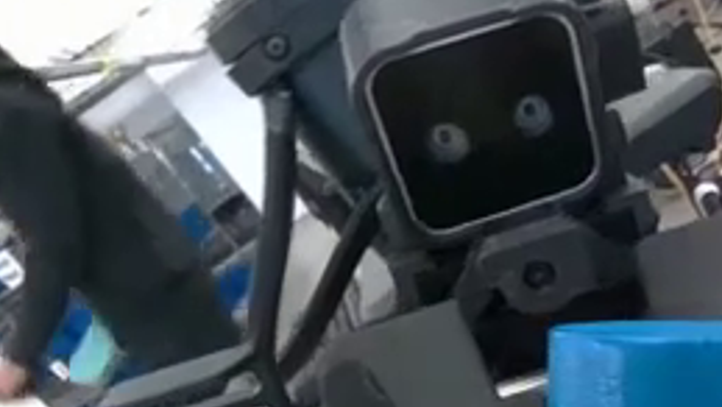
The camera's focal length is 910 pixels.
Compare point <419, 218> with point <51, 37>: which one is closer to the camera?
Answer:
point <419, 218>
What is the Euclidean distance between point <508, 126> and point <51, 37>?
Answer:
470.4cm
How far into the scene is point <600, 104>, counting from the camera?
Answer:
17.4cm
Estimate how far from the lens point <179, 71> is.
Answer:
484.7cm
Give me the difference in range between point <687, 104> and point <508, 126>, the first being farther.
Answer:
78.3cm
